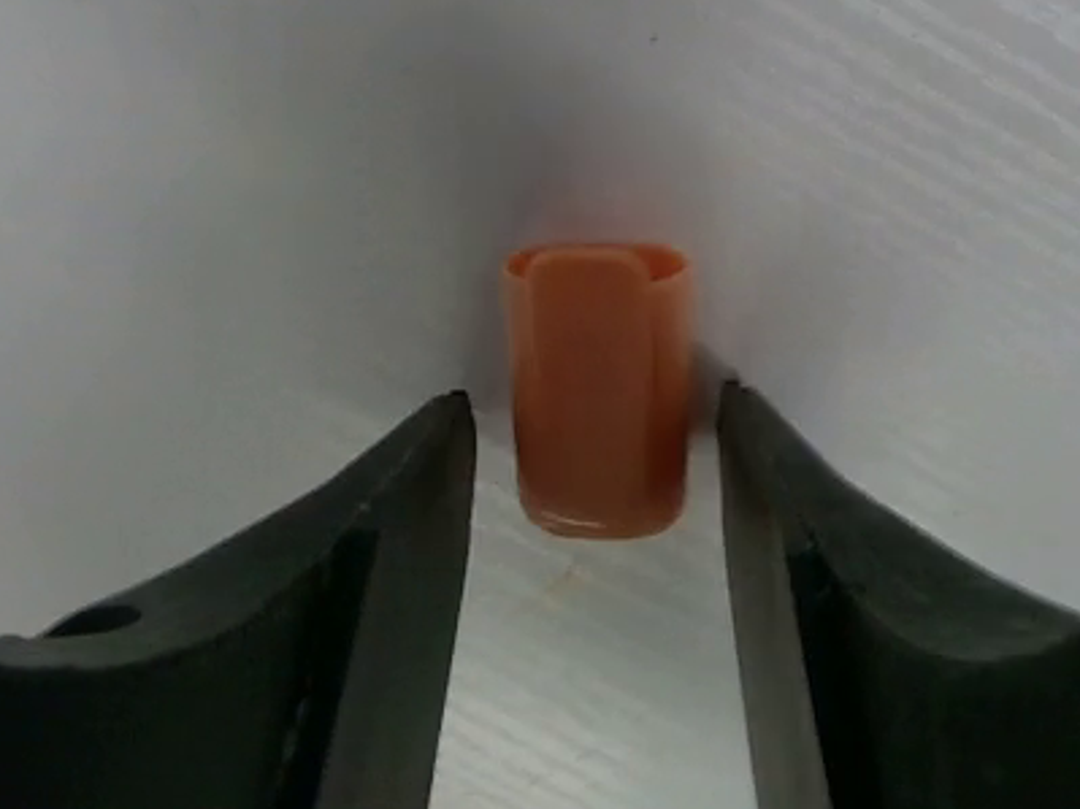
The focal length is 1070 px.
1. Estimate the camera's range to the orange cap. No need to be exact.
Somewhere near 5 inches.
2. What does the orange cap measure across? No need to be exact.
roughly 1 inch
